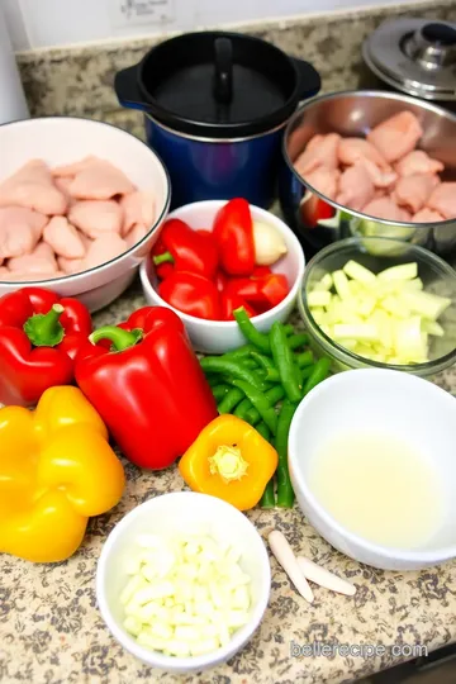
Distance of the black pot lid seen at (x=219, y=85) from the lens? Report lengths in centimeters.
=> Its depth is about 79.8 centimeters.
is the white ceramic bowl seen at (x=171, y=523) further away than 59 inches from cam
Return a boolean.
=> false
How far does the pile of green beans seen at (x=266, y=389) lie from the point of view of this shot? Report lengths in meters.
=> The pile of green beans seen at (x=266, y=389) sits about 0.743 meters away.
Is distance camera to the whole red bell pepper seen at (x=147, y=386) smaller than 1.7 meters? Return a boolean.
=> true
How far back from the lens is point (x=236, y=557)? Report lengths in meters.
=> 0.647 meters.
